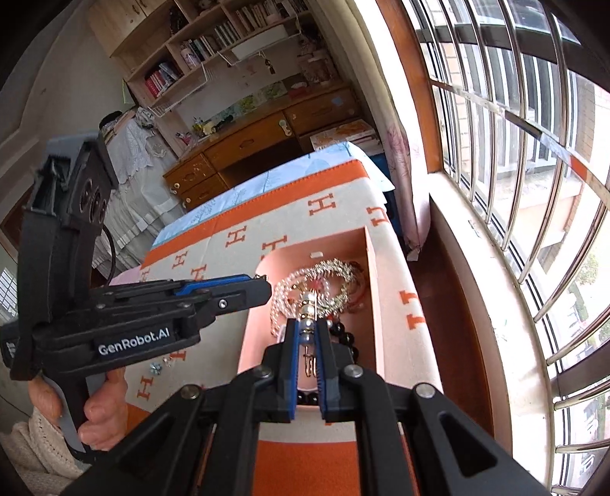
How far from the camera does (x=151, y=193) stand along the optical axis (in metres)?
1.254

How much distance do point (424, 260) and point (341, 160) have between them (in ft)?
2.215

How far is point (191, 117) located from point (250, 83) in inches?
20.33

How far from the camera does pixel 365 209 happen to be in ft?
1.101

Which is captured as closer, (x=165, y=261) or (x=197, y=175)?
(x=165, y=261)

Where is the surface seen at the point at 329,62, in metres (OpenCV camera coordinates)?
(0.128, -1.003, 0.969)

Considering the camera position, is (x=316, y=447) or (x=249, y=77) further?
(x=249, y=77)

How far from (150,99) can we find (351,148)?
5.065ft

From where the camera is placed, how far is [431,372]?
6.38 inches

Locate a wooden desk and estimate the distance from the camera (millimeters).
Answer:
[258, 137], 1084 millimeters

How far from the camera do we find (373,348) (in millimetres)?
195

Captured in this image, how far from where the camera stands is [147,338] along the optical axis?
71mm

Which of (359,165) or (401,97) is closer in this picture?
(359,165)

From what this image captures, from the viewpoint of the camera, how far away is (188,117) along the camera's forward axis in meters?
1.423

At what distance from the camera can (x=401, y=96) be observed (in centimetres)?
52.3

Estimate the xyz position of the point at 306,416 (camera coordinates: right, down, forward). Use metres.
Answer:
(0.001, 0.158, 0.179)

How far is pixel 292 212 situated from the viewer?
16.07 inches

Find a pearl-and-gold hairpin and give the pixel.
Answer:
(307,306)

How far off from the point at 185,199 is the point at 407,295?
1.472m
